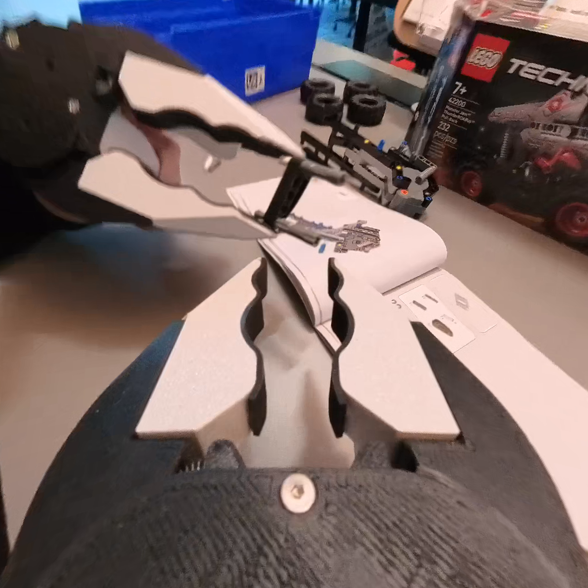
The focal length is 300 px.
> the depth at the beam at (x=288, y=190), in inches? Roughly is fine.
6in
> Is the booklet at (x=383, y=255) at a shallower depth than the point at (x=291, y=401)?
No
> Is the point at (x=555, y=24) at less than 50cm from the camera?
Yes
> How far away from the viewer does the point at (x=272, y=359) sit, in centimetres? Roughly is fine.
20cm
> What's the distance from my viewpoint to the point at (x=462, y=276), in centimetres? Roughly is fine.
25cm
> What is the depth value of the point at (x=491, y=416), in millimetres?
66mm
